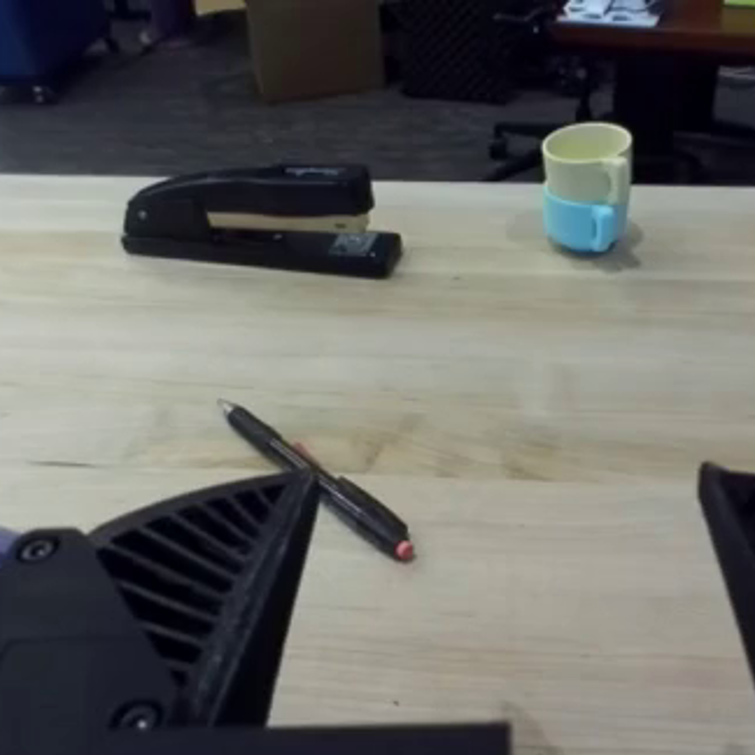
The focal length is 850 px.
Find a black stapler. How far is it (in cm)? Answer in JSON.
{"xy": [278, 217], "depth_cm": 53.5}
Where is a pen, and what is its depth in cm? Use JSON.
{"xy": [355, 504], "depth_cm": 38.0}
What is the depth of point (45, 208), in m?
0.619
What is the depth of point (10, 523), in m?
0.385
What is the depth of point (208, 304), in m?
0.520
